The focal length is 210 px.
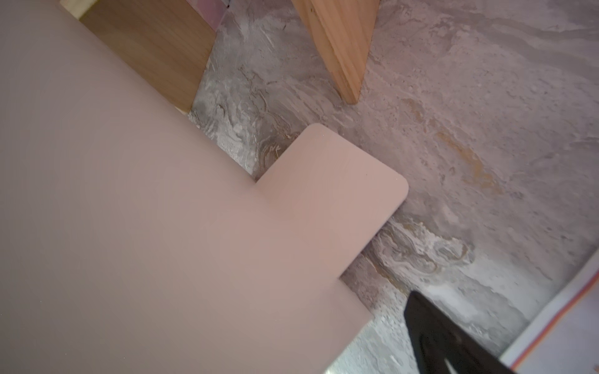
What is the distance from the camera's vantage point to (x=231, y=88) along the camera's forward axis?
41.6 centimetres

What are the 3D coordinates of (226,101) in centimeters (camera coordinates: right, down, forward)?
(-14.6, -15.2, 41.5)

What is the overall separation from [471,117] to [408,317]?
0.195 meters

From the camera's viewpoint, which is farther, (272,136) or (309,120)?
(272,136)

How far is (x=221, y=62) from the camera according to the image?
0.463 metres

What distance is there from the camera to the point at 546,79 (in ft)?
0.590

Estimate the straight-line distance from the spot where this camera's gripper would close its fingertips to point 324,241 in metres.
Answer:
0.136

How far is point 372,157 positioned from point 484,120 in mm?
103

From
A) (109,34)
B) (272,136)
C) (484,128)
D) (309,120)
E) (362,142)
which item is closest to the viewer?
(484,128)

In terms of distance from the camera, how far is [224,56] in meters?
0.462

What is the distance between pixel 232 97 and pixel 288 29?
0.499ft

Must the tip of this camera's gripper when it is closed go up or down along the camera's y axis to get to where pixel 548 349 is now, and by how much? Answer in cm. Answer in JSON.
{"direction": "down", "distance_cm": 5.4}

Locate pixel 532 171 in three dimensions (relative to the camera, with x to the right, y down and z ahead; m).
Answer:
(0.188, -0.009, 0.169)

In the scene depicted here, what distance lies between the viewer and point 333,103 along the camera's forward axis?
285 mm

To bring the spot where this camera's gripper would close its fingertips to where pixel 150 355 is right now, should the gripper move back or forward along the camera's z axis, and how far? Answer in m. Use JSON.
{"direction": "back", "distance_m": 0.030}

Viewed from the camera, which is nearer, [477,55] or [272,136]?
[477,55]

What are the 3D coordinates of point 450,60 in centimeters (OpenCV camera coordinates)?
(16.1, -12.3, 22.3)

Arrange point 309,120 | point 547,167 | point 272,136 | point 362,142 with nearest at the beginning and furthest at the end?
point 547,167
point 362,142
point 309,120
point 272,136

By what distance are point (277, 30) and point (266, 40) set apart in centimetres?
2.7

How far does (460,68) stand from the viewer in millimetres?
216

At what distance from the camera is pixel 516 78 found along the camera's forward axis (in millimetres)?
190

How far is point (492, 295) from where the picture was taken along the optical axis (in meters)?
0.162

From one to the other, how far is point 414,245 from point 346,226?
0.065 m

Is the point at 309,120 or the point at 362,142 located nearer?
the point at 362,142

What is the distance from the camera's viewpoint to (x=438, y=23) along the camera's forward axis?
0.240 m

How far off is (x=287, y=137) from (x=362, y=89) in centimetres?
11.7

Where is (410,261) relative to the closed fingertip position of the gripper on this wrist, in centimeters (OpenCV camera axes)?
(10.2, 1.6, 9.9)
